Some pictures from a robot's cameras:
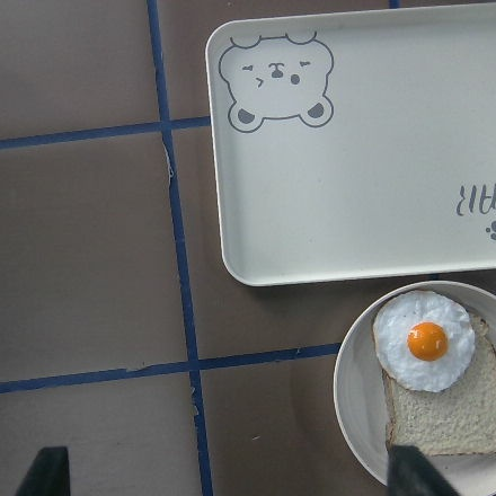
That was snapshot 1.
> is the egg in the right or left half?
right
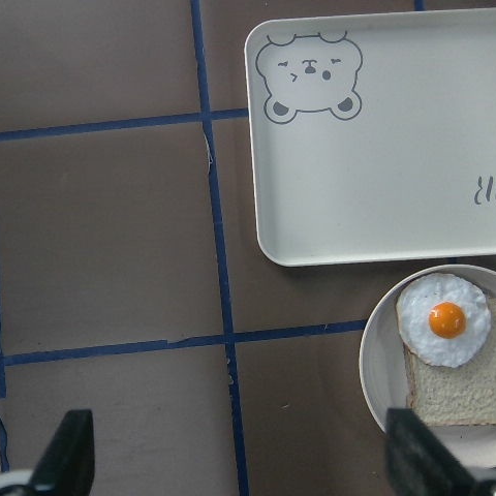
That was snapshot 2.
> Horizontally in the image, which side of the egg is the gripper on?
left
